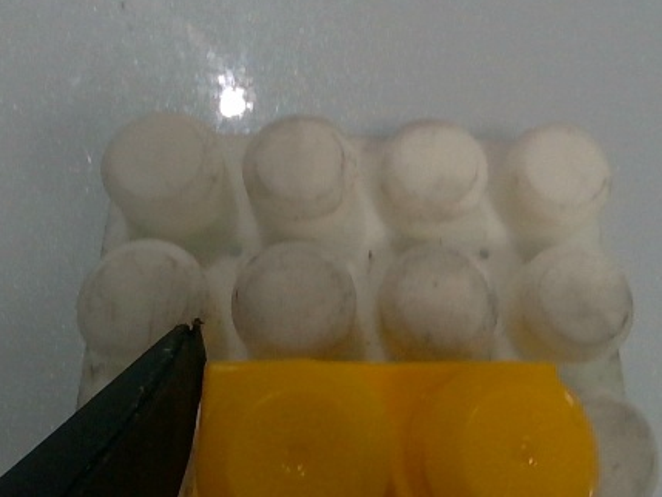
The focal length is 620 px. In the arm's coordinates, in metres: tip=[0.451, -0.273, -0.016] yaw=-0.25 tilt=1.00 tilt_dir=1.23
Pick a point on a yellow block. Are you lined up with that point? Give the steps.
Yellow block: at (398, 454)
Where the gripper would land, going straight down: (414, 337)
Error right in the image ≈ -0.007 m
Error up in the image ≈ -0.022 m
Image right, in the arm's axes = (cos(yaw), sin(yaw)) = (cos(-0.25), sin(-0.25)) = (0.969, -0.247)
Image up, in the arm's axes = (-sin(yaw), cos(yaw)) = (0.247, 0.969)
Move = error right * image right + error up * image up = -0.007 * (0.969, -0.247) + (-0.022) * (0.247, 0.969) = (-0.012, -0.020) m
New position = tip + move = (0.451, -0.273) + (-0.012, -0.020) = (0.439, -0.293) m
Distance to move = sqrt((-0.012)^2 + (-0.020)^2) = 0.023 m
Lined up (within 0.02 m)? 0.023 >= 0.02, so no
